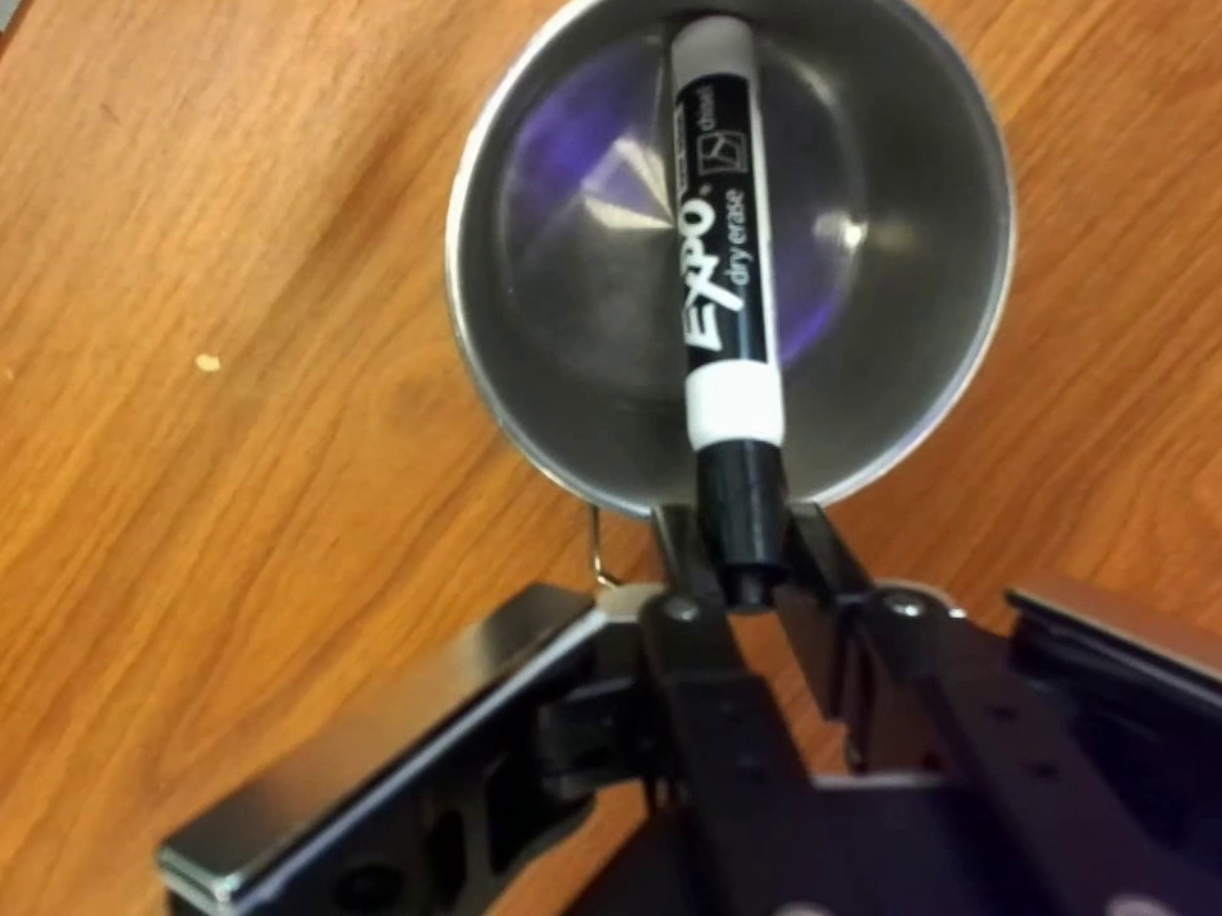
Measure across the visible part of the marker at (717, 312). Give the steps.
Actual span ≈ 1.7 cm
Endpoints: (680, 315), (774, 309)
Span in pixels = √((774 - 680)² + (315 - 309)²) = 94 px
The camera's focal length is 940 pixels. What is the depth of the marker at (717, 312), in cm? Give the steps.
Distance = focal length · actual span / span in pixels = 940 · 1.7 / 94 = 17.0 cm
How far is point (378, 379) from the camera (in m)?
0.233
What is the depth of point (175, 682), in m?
0.258
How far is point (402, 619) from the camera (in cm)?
25.3
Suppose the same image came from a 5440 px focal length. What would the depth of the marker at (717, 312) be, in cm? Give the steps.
Distance = focal length · actual span / span in pixels = 5440 · 1.7 / 94 = 98.4 cm
